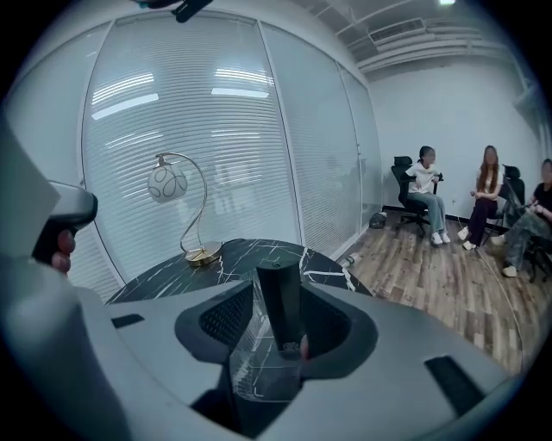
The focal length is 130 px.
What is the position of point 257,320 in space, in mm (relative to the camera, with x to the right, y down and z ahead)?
(-35, 192, 207)

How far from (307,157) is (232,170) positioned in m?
0.525

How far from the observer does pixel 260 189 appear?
0.703 metres

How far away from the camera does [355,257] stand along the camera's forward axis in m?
1.136

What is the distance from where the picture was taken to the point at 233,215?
2.114 feet

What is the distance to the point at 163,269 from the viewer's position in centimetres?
39.7

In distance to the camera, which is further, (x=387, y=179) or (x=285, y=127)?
(x=387, y=179)

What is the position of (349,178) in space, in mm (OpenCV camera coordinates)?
(745, -411, 1186)

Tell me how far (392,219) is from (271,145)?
223.2 cm

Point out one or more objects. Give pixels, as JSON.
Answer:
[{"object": "clear plastic holder", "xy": [246, 362]}]

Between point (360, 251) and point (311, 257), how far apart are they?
1265 mm

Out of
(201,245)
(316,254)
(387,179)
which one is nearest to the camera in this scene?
(316,254)

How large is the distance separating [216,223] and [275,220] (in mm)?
342

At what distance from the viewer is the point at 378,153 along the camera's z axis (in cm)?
163.2

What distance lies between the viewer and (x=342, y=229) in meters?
1.244

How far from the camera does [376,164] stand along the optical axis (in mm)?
1611

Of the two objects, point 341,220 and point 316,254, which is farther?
point 341,220

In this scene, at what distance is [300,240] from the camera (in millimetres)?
911
